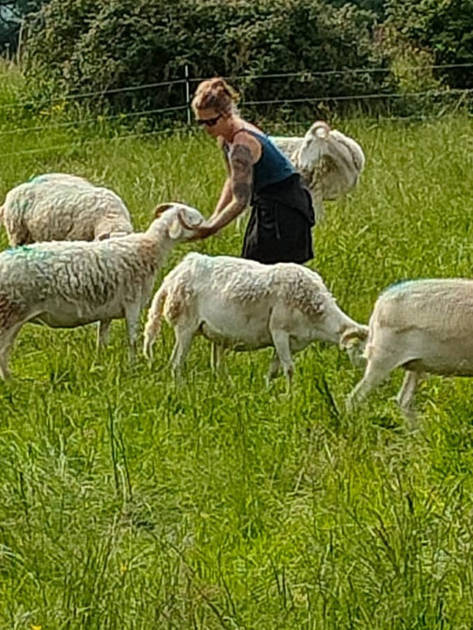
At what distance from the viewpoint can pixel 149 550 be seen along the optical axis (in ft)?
17.7

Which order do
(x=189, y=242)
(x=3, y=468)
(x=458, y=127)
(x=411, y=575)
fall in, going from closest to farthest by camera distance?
(x=411, y=575) → (x=3, y=468) → (x=189, y=242) → (x=458, y=127)

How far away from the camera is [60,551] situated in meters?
5.26

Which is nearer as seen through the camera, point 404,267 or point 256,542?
point 256,542

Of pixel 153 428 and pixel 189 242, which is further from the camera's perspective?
pixel 189 242

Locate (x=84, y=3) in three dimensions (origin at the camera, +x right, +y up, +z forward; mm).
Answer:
(-2354, 4832, 21824)

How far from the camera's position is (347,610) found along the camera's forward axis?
466cm

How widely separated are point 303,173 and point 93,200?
129 inches

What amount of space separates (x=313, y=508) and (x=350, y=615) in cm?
112

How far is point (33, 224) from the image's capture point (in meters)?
10.8

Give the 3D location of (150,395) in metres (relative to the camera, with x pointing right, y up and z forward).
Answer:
(-0.49, -0.45, 7.93)

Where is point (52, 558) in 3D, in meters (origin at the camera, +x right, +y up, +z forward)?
(-0.68, -0.90, 5.21)

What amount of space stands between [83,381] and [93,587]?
3.54 metres

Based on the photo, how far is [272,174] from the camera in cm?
906

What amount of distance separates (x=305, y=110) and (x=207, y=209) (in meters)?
6.75

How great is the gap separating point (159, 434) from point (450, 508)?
199cm

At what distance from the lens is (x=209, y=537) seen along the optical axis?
18.5ft

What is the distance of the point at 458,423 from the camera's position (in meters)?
6.99

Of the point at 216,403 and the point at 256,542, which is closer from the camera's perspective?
the point at 256,542

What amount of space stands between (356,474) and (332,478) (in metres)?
0.11

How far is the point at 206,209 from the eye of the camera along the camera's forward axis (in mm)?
13516

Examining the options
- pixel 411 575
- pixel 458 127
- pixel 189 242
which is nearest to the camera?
pixel 411 575

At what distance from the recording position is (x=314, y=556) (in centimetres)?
516
